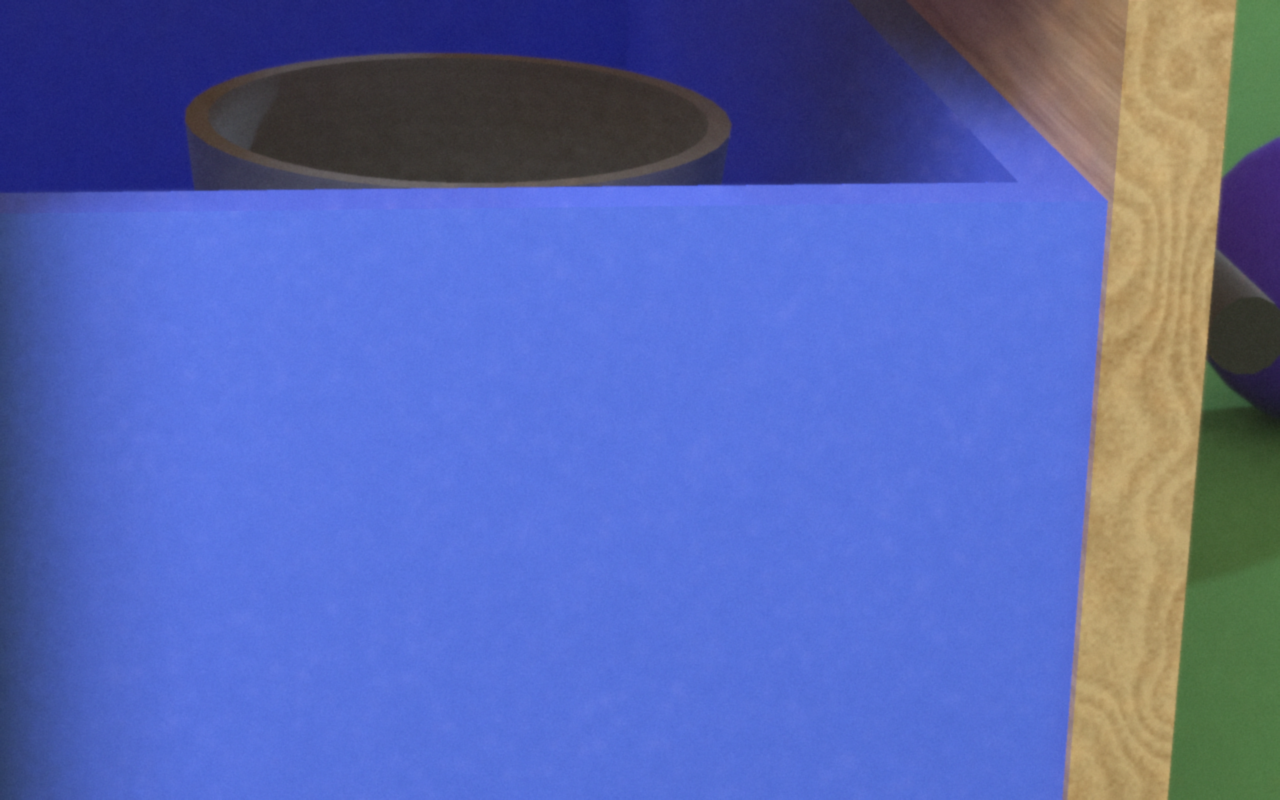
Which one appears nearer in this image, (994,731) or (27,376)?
(27,376)

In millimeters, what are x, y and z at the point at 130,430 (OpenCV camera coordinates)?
(-55, 3, 389)

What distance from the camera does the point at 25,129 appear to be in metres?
0.671

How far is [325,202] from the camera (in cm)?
38.7

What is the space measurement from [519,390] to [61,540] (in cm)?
5.2

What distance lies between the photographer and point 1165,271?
1.310 ft

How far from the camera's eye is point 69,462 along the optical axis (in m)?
0.389

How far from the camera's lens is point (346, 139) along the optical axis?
50.4 centimetres

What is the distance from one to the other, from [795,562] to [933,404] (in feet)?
0.077

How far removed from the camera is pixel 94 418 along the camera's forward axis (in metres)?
0.388

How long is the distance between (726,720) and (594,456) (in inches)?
1.41

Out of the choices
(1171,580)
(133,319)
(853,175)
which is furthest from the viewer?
(853,175)

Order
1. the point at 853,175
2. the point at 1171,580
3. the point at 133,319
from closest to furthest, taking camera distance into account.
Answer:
the point at 133,319, the point at 1171,580, the point at 853,175

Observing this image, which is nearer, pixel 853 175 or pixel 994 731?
pixel 994 731

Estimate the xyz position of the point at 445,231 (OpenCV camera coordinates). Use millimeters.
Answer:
(-21, -18, 387)

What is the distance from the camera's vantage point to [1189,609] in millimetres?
595

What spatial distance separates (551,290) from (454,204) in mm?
14

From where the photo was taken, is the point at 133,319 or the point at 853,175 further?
the point at 853,175

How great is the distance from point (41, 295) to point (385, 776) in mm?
68

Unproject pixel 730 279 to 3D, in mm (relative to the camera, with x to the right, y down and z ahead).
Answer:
(10, -13, 394)

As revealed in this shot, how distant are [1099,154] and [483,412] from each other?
0.074 meters

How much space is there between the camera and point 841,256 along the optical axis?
395 mm

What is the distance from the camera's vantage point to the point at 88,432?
389mm
